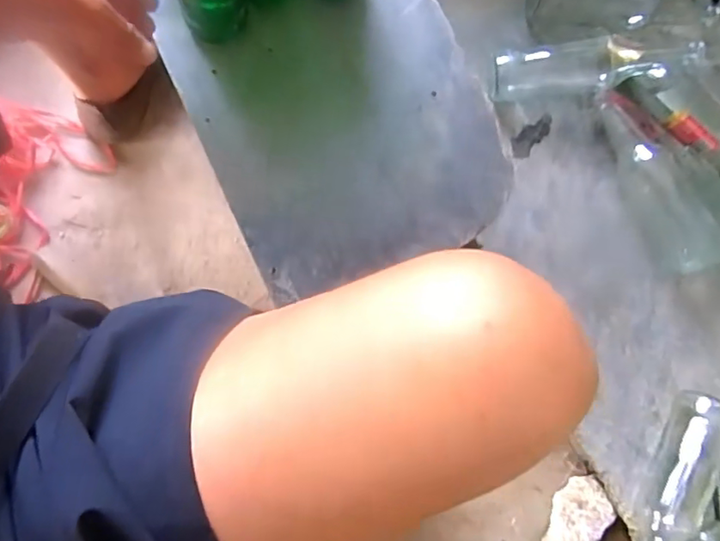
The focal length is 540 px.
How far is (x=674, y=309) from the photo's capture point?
772 millimetres

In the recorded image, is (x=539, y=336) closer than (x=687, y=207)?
Yes

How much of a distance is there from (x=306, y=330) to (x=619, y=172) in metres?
0.67

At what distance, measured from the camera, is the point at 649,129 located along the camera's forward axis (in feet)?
2.55

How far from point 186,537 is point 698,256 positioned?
0.73 m

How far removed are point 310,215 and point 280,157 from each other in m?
0.07

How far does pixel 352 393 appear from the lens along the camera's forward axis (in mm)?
236

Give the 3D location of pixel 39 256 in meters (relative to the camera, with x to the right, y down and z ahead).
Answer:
(-0.415, -0.018, 0.679)

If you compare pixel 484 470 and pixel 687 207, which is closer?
pixel 484 470

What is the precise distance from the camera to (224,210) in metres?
0.73

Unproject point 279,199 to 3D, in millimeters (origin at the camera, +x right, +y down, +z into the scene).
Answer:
(-81, -72, 541)

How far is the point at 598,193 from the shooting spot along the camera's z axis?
2.569 feet

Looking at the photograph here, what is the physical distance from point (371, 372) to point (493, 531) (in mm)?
617

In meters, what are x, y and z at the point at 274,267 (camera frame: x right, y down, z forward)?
(-0.084, -0.004, 0.526)

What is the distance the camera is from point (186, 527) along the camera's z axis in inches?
10.26

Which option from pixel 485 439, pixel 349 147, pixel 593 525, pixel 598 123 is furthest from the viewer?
pixel 598 123

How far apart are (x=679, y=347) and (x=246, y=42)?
26.90 inches

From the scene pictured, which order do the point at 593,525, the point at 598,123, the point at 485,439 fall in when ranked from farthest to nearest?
the point at 598,123, the point at 593,525, the point at 485,439

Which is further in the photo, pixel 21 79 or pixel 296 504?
pixel 21 79

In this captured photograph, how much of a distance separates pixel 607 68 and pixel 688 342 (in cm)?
39.3

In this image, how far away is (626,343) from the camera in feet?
2.45

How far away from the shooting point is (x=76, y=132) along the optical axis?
2.434ft

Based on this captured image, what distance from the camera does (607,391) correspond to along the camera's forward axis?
2.404ft
